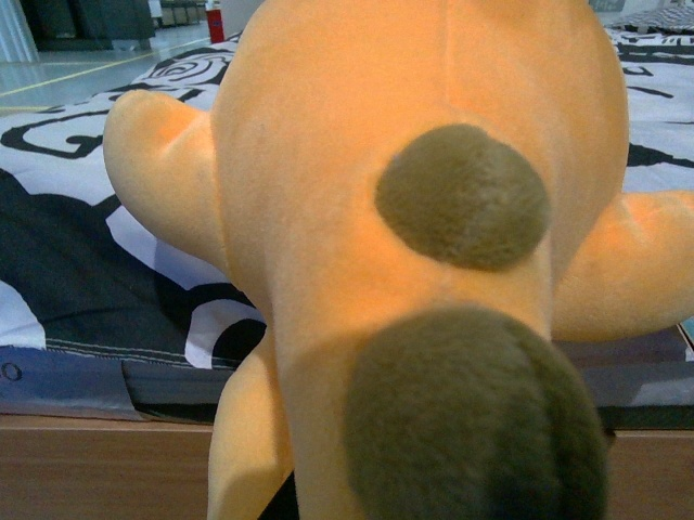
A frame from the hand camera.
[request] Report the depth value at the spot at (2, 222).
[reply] 20.3 cm or so.
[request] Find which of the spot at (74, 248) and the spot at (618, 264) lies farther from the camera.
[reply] My answer is the spot at (74, 248).
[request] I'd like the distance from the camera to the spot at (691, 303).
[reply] I'd estimate 11.2 cm.
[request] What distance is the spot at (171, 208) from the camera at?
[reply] The spot at (171, 208) sits about 11.2 cm away.
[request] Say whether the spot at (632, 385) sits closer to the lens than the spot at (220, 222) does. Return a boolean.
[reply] false
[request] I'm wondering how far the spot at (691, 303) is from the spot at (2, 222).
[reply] I get 27.1 cm.
